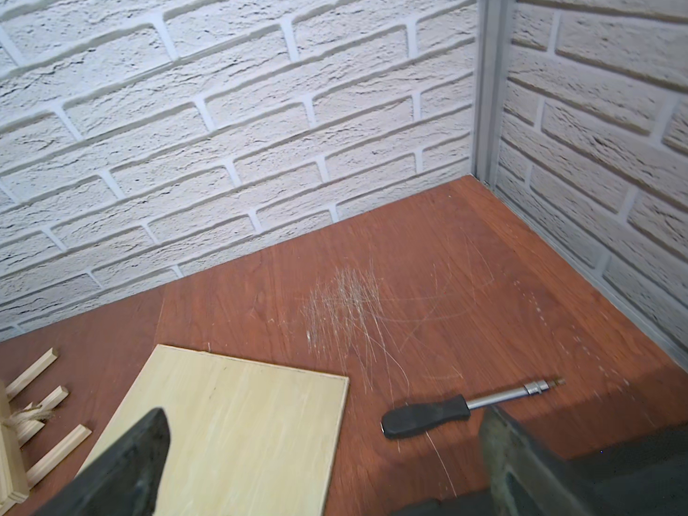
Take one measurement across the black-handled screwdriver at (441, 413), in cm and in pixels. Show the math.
Physical size: about 17.1 cm
Edge pixels: (381, 427), (551, 388)
Apparent size = sqrt((551 - 381)^2 + (427 - 388)^2) = 174 px
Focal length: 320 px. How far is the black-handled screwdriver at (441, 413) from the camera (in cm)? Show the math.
Depth = focal length * physical size / apparent size = 320 * 17.1 / 174 = 31.4 cm
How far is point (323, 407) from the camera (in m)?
0.353
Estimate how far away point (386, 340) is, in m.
0.393
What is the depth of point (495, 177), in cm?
53.9
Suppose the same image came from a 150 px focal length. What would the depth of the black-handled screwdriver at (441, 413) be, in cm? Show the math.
Depth = focal length * physical size / apparent size = 150 * 17.1 / 174 = 14.7 cm
